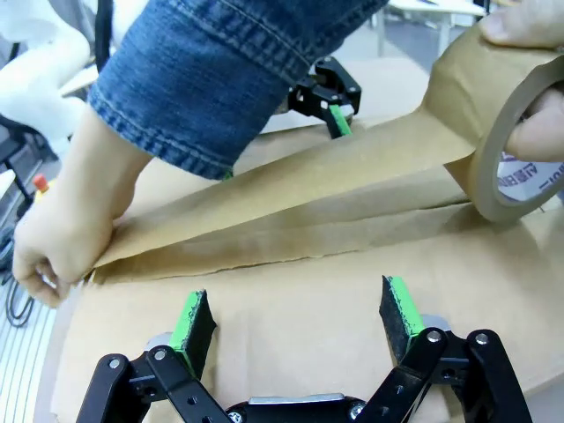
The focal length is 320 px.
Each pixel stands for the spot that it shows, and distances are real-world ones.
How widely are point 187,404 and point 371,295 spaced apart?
0.366 ft

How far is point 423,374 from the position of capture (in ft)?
0.249

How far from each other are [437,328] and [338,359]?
0.050m

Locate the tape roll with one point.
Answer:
[490,167]

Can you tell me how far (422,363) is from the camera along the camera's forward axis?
0.264ft

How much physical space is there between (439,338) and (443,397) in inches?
1.60

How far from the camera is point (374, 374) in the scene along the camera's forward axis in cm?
12.5

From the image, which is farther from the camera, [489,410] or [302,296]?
[302,296]

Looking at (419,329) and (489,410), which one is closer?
(489,410)

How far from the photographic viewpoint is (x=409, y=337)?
99 mm

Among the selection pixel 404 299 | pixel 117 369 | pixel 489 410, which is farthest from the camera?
pixel 404 299

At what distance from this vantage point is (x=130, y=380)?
0.290ft

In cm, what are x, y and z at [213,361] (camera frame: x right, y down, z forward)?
(-3.0, 6.8, 14.3)

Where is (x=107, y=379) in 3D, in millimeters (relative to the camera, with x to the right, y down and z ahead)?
(-51, 48, 80)

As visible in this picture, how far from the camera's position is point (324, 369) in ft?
0.432

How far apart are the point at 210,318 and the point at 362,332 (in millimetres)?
73

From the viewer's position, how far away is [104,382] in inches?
3.10

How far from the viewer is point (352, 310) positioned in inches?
6.09
